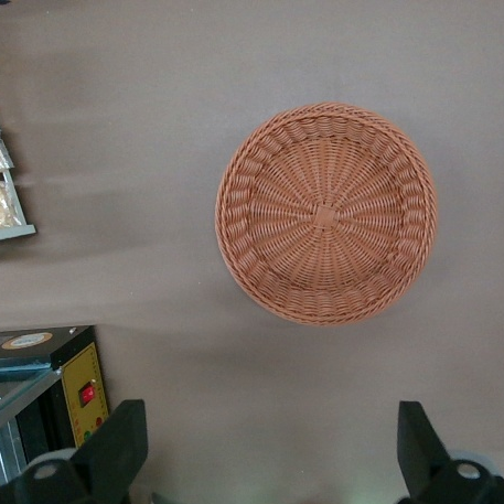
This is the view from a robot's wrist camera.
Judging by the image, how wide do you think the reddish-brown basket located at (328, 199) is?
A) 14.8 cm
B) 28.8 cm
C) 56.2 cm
B)

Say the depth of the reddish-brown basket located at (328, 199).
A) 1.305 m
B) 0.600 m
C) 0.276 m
B)

